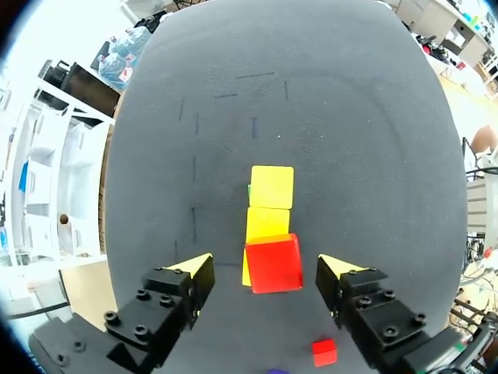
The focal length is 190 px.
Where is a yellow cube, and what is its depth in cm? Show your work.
Pixel: (270, 182)
Edges: (250, 185), (292, 188)
Size in the image = √((292 − 250)² + (188 − 185)²) = 42 px
Real size ≈ 3.0 cm
Distance from the camera = focal length × real size / size in the image = 190 × 3.0 / 42 = 13.6 cm
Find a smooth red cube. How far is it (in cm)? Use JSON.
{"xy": [272, 256], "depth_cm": 10.8}
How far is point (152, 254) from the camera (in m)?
0.230
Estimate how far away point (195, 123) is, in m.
0.245
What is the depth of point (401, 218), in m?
0.195
